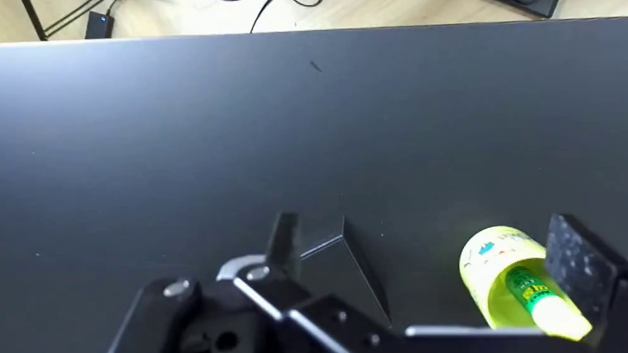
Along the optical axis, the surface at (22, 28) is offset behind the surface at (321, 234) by 82 centimeters.
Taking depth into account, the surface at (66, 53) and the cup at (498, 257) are 47 centimeters apart.
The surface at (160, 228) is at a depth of 51 centimeters.
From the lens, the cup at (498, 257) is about 40 centimeters away.
